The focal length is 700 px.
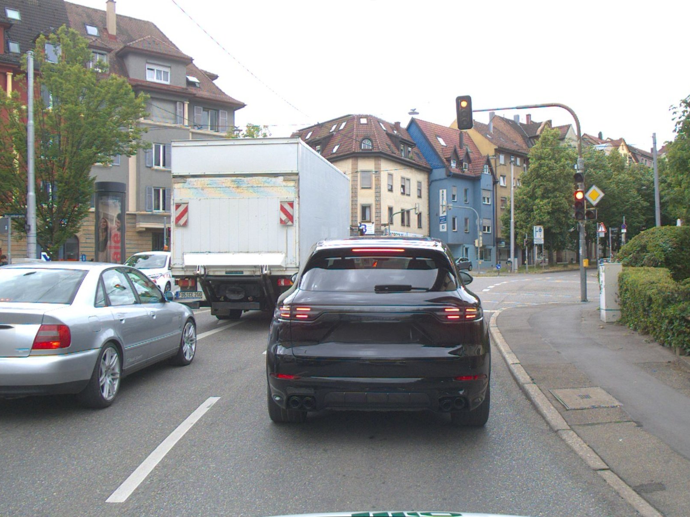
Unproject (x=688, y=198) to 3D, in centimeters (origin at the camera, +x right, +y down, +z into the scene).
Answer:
(853, -142, 1697)

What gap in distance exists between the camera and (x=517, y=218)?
211 ft

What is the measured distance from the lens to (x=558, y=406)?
6.75 meters

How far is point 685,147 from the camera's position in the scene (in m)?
16.1

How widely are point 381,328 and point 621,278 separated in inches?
331

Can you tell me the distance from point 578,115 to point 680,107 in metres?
4.15

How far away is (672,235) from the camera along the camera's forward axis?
15.5m

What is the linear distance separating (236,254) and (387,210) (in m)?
57.7

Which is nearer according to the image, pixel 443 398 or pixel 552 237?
pixel 443 398

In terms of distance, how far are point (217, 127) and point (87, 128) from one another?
30793mm

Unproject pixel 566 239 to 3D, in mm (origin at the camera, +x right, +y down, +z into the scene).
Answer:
(21114, -1692, 65805)

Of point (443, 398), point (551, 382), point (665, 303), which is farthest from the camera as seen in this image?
point (665, 303)

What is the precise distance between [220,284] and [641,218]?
230 ft

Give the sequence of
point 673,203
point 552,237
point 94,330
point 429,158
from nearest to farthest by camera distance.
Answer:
point 94,330 < point 673,203 < point 552,237 < point 429,158

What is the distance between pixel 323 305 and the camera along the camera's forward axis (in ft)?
18.3

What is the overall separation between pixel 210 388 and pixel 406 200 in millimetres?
67249

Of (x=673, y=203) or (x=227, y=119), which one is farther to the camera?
(x=227, y=119)

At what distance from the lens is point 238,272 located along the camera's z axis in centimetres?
1333

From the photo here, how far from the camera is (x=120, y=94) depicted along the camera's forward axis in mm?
28731

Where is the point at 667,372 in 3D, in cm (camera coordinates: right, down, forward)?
(369, 125, 785)

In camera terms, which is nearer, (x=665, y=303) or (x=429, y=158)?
(x=665, y=303)

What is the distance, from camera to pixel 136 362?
7.64 meters

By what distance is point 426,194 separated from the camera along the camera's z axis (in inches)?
3075
